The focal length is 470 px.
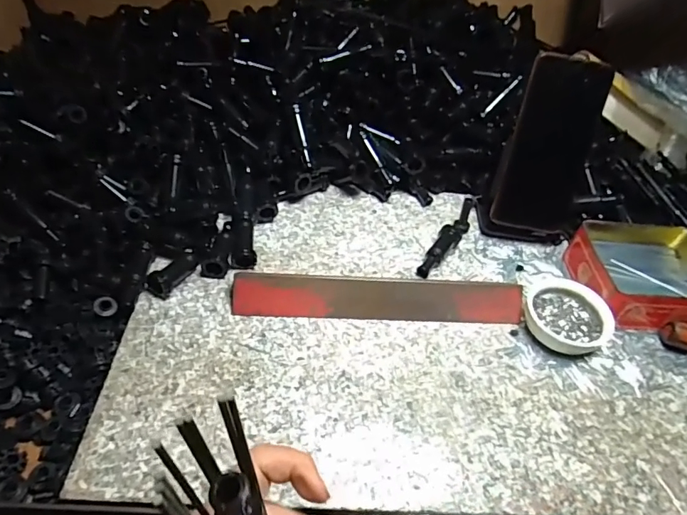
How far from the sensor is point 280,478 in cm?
22.5

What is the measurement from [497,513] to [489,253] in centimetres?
25.9

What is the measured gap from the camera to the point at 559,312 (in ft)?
1.44

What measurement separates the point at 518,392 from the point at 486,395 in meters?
0.03

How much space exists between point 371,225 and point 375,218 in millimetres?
13

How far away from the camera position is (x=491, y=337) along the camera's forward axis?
1.381ft

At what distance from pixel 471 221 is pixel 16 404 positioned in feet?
1.49

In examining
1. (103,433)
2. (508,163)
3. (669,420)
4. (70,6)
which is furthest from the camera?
(70,6)

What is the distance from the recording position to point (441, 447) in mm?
344

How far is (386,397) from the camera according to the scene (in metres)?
0.37

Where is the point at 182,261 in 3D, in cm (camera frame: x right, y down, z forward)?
(-14.8, 0.4, 43.1)

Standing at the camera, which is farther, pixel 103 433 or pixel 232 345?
pixel 232 345

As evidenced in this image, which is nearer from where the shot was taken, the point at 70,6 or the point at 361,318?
the point at 361,318

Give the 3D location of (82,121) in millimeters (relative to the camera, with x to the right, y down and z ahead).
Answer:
(-268, -139, 483)

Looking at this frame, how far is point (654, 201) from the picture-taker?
0.50 metres

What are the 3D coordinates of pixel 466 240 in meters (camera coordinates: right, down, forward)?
(0.134, -0.019, 0.513)

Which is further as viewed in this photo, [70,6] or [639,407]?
[70,6]

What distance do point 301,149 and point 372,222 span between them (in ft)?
0.36

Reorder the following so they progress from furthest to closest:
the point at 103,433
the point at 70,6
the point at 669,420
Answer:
the point at 70,6 > the point at 669,420 > the point at 103,433

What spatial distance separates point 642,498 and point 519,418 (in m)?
0.09

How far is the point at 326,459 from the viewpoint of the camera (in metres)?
0.33

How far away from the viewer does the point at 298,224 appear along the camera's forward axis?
1.650 ft

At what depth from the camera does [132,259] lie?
42.8cm
